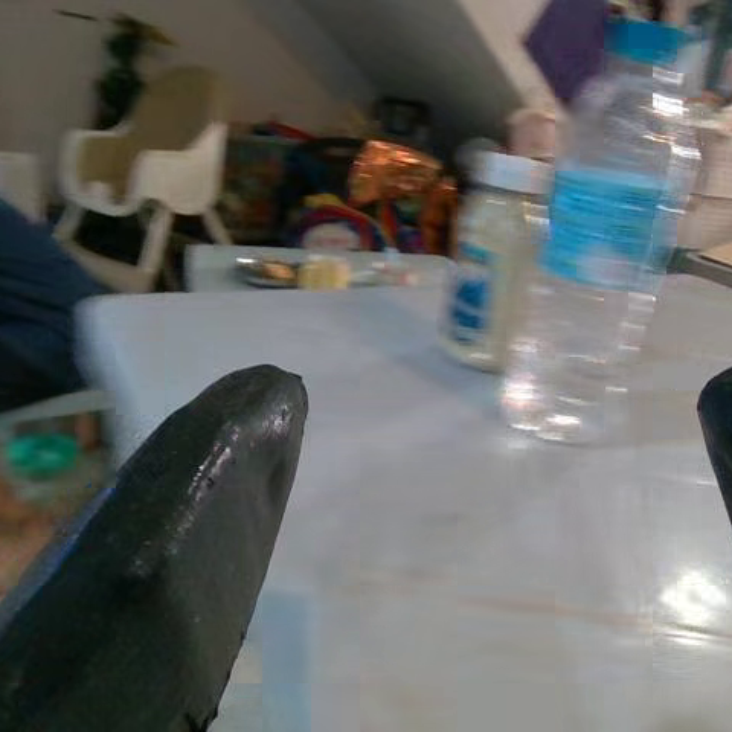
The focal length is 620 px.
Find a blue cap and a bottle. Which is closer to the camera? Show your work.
Blue cap: pixel (642, 41), depth ≈ 28.3 cm
Bottle: pixel (504, 206), depth ≈ 38.0 cm
Compare the depths: 28.3 < 38.0
Answer: blue cap
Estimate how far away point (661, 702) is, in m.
0.19
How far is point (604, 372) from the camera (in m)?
0.33
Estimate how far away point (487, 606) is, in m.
0.22
